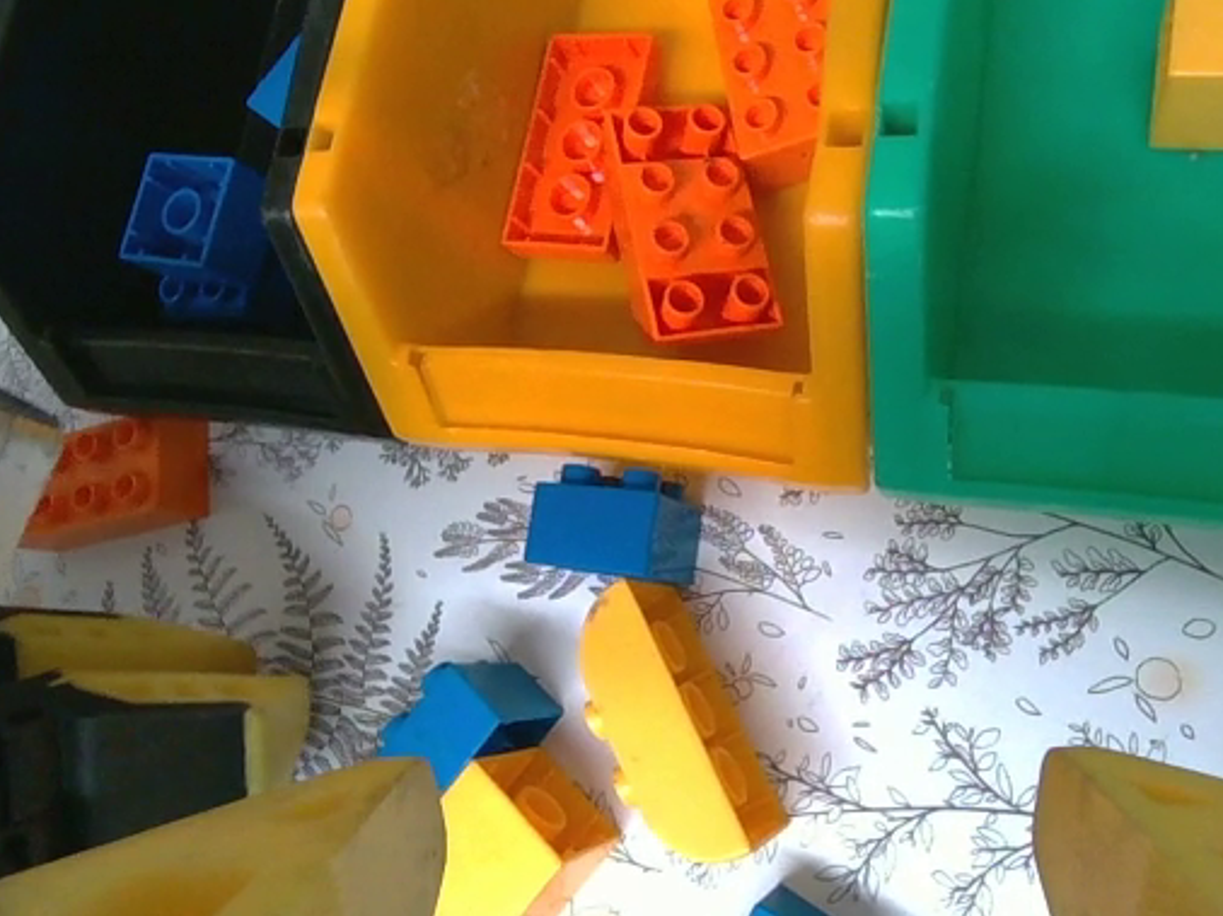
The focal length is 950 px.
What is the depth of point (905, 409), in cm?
18.0
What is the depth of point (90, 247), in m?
0.270
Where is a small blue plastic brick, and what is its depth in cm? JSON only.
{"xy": [482, 709], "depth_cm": 21.4}
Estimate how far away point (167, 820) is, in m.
0.200
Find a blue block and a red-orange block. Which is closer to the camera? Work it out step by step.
Blue block: pixel (632, 528), depth ≈ 21.2 cm
Red-orange block: pixel (131, 474), depth ≈ 27.3 cm
Compare the depths: 21.2 < 27.3
Closer: blue block
